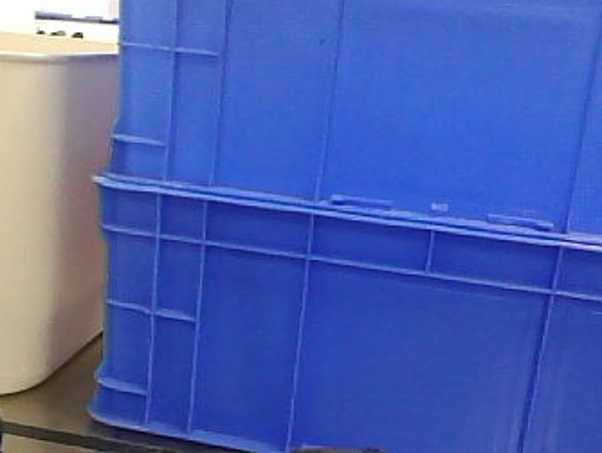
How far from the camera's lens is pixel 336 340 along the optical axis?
0.53m

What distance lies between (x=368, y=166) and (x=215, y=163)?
0.298 feet

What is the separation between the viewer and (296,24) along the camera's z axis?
20.01 inches

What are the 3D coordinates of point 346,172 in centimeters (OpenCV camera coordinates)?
(2.6, -3.1, 51.8)

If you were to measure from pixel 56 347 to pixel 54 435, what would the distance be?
9.6 centimetres

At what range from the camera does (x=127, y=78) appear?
0.53 metres

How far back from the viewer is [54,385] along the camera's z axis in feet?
2.04

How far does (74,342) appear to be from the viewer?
661mm

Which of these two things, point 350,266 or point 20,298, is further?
point 20,298

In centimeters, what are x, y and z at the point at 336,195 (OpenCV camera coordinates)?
(2.0, -1.8, 52.0)

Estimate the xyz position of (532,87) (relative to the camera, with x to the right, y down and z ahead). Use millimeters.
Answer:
(124, -74, 492)

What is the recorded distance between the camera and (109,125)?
64.8 centimetres

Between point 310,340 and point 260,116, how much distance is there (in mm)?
137

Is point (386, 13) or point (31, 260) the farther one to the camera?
point (31, 260)

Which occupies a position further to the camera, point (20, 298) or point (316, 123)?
point (20, 298)

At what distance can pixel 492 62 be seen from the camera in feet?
1.62

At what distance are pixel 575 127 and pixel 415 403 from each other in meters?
0.18

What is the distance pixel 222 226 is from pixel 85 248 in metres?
0.16

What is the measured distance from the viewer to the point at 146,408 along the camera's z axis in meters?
0.56

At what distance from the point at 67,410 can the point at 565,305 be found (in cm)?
32.4

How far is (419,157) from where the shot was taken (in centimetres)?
50.9
